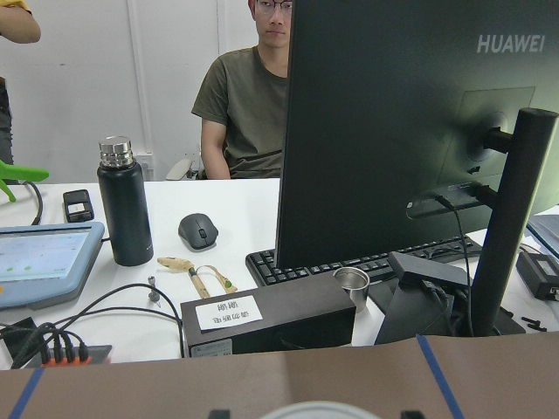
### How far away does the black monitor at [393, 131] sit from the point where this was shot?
45.2 centimeters

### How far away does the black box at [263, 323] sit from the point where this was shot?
51.9 centimeters

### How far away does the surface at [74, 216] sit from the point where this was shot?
85.5 centimeters

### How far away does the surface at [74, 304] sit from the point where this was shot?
64.1 centimeters

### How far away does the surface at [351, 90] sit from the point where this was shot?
40.9 centimeters

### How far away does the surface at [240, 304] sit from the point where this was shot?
55.0 centimeters

